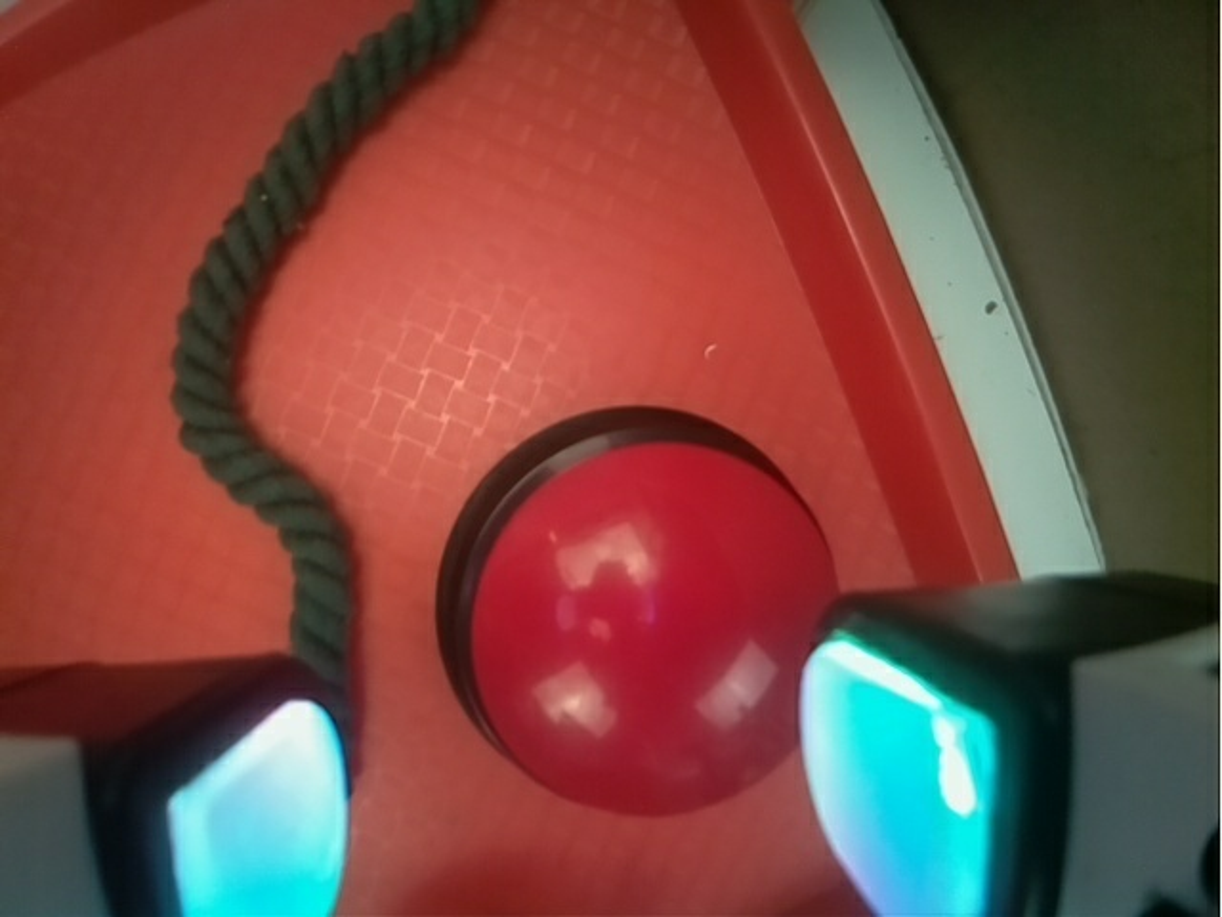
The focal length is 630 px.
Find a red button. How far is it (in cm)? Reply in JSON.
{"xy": [642, 642], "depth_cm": 11.2}
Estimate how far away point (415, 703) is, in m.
0.144
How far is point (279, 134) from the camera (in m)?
0.139
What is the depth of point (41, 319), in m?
0.134
